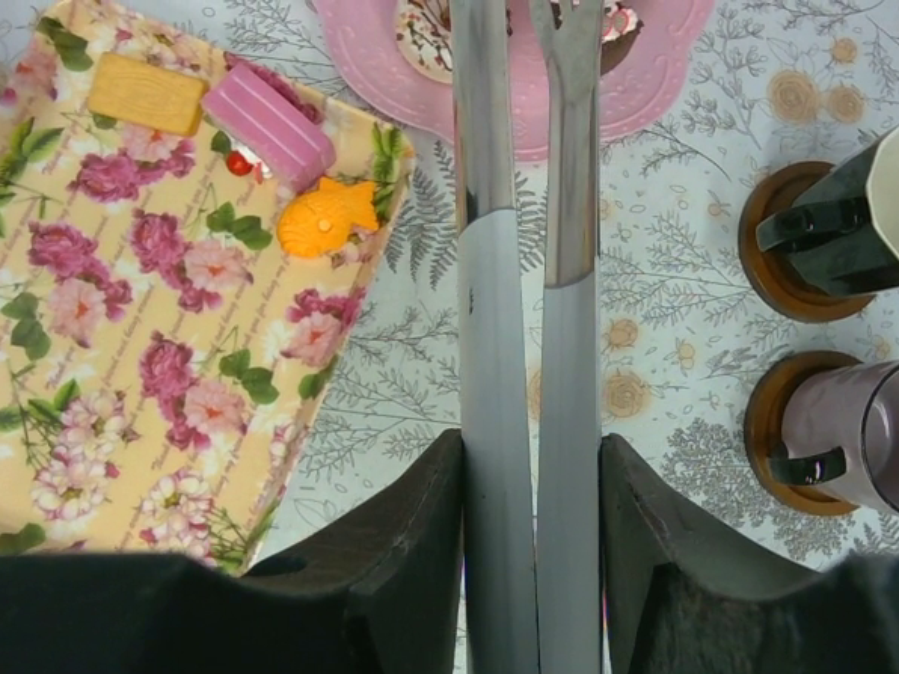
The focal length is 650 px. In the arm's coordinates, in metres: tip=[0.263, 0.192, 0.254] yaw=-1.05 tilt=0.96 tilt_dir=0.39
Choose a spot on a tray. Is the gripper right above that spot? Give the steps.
Tray: pixel (88, 379)
Spot straight below the gripper: (533, 449)
Gap right in the picture ≈ -0.208 m
Gap up in the picture ≈ 0.029 m
Picture right, in the arm's axes = (cos(yaw), sin(yaw)) = (cos(-1.05), sin(-1.05)) = (0.498, -0.867)
Picture up, in the arm's axes = (-sin(yaw), cos(yaw)) = (0.867, 0.498)
Move = gap right × picture right + gap up × picture up = -0.208 × (0.498, -0.867) + 0.029 × (0.867, 0.498) = (-0.078, 0.195) m
Target = tip + move = (0.263, 0.192) + (-0.078, 0.195) = (0.185, 0.387) m
Distance to move = √((-0.078)² + 0.195²) = 0.210 m
Lined up (within 0.02 m)? 0.210 ≥ 0.02, so no
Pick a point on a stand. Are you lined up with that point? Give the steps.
Stand: pixel (678, 91)
Spot straight below the gripper: (533, 449)
Gap right in the picture ≈ 0.132 m
Gap up in the picture ≈ 0.212 m
Picture right, in the arm's axes = (cos(yaw), sin(yaw)) = (cos(-1.05), sin(-1.05)) = (0.498, -0.867)
Picture up, in the arm's axes = (-sin(yaw), cos(yaw)) = (0.867, 0.498)
Move = gap right × picture right + gap up × picture up = 0.132 × (0.498, -0.867) + 0.212 × (0.867, 0.498) = (0.250, -0.009) m
Target = tip + move = (0.263, 0.192) + (0.250, -0.009) = (0.513, 0.183) m
Distance to move = √(0.250² + (-0.009)²) = 0.250 m
Lined up (within 0.02 m)? 0.250 ≥ 0.02, so no
